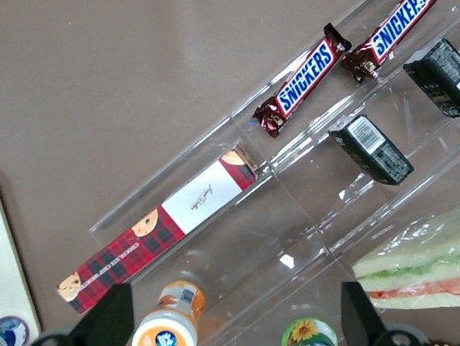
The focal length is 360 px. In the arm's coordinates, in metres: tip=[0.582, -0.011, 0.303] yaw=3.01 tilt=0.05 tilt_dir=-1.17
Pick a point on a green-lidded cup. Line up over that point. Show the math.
Green-lidded cup: at (312, 345)
Going straight down, the gripper lands at: (262, 184)
Error right in the picture: about 0.044 m
Error up in the picture: about -0.106 m
Picture right, in the arm's axes = (cos(yaw), sin(yaw)) = (cos(3.01), sin(3.01)) = (-0.991, 0.131)
Picture up, in the arm's axes = (-sin(yaw), cos(yaw)) = (-0.131, -0.991)
Move = error right * picture right + error up * picture up = 0.044 * (-0.991, 0.131) + (-0.106) * (-0.131, -0.991) = (-0.030, 0.111) m
New position = tip + move = (0.582, -0.011) + (-0.030, 0.111) = (0.552, 0.100) m
Distance to move = sqrt((-0.030)^2 + 0.111^2) = 0.115 m
Lined up already (within 0.02 m)? 0.115 >= 0.02, so no
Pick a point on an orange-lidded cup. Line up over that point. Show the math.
Orange-lidded cup: at (165, 340)
Going straight down, the gripper lands at: (262, 184)
Error right in the picture: about -0.081 m
Error up in the picture: about -0.112 m
Picture right, in the arm's axes = (cos(yaw), sin(yaw)) = (cos(3.01), sin(3.01)) = (-0.991, 0.131)
Picture up, in the arm's axes = (-sin(yaw), cos(yaw)) = (-0.131, -0.991)
Move = error right * picture right + error up * picture up = -0.081 * (-0.991, 0.131) + (-0.112) * (-0.131, -0.991) = (0.095, 0.100) m
New position = tip + move = (0.582, -0.011) + (0.095, 0.100) = (0.677, 0.089) m
Distance to move = sqrt(0.095^2 + 0.100^2) = 0.138 m
Lined up already (within 0.02 m)? 0.138 >= 0.02, so no
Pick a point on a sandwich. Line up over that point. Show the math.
Sandwich: at (458, 255)
Going straight down, the gripper lands at: (262, 184)
Error right in the picture: about 0.143 m
Error up in the picture: about -0.022 m
Picture right, in the arm's axes = (cos(yaw), sin(yaw)) = (cos(3.01), sin(3.01)) = (-0.991, 0.131)
Picture up, in the arm's axes = (-sin(yaw), cos(yaw)) = (-0.131, -0.991)
Move = error right * picture right + error up * picture up = 0.143 * (-0.991, 0.131) + (-0.022) * (-0.131, -0.991) = (-0.139, 0.041) m
New position = tip + move = (0.582, -0.011) + (-0.139, 0.041) = (0.443, 0.030) m
Distance to move = sqrt((-0.139)^2 + 0.041^2) = 0.145 m
Lined up already (within 0.02 m)? 0.145 >= 0.02, so no
